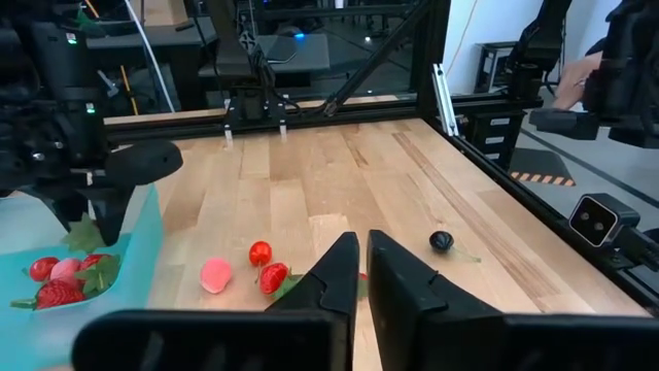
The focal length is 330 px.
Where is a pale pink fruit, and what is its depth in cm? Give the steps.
Pixel: (216, 269)
Endpoints: (206, 288), (224, 261)
Apparent size = √((224 - 206)² + (288 - 261)²) = 32 px
Real size ≈ 3.0 cm
Depth = focal length · real size / apparent size = 330 · 3.0 / 32 = 30.9 cm
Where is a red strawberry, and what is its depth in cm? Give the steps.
Pixel: (275, 272)
Endpoints: (261, 290), (281, 264)
Apparent size = √((281 - 261)² + (290 - 264)²) = 33 px
Real size ≈ 3.0 cm
Depth = focal length · real size / apparent size = 330 · 3.0 / 33 = 30.0 cm
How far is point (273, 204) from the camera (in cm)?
45.2
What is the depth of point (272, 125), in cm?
66.6
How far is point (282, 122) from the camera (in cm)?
66.9
